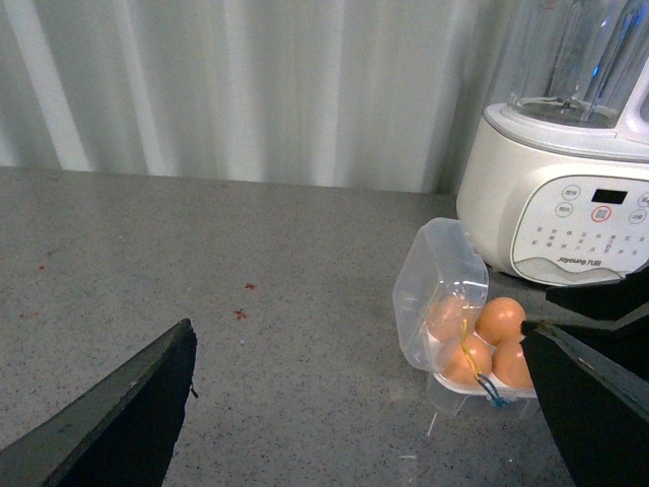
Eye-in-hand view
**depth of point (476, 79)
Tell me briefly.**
Along the camera's viewing axis, point (476, 79) is 0.620 metres out.

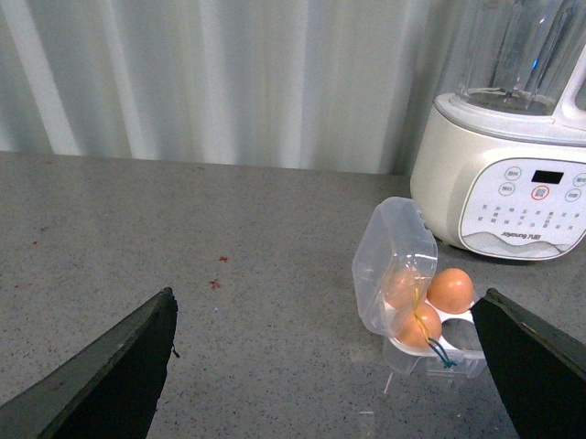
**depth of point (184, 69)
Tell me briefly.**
Along the camera's viewing axis, point (184, 69) is 0.637 metres out.

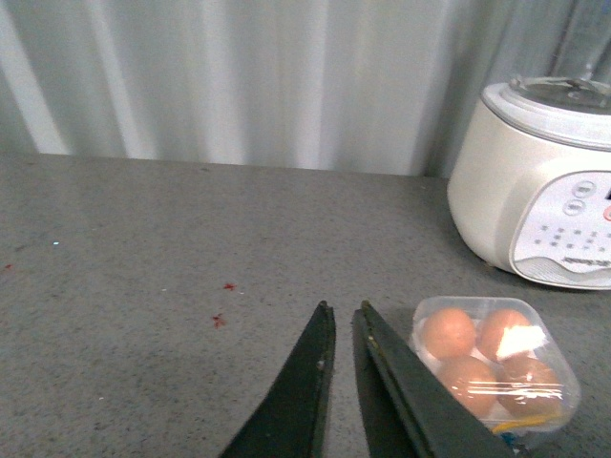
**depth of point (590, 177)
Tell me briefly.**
Along the camera's viewing axis, point (590, 177) is 0.332 metres out.

